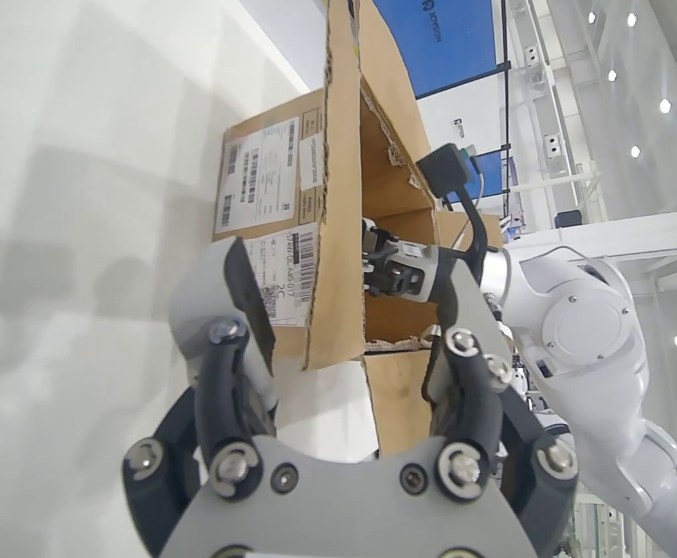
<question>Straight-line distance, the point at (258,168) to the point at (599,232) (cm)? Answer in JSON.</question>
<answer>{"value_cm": 677.7}</answer>
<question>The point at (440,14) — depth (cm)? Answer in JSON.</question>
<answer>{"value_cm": 208.5}</answer>
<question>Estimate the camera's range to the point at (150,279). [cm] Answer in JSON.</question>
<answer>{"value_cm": 25.2}</answer>
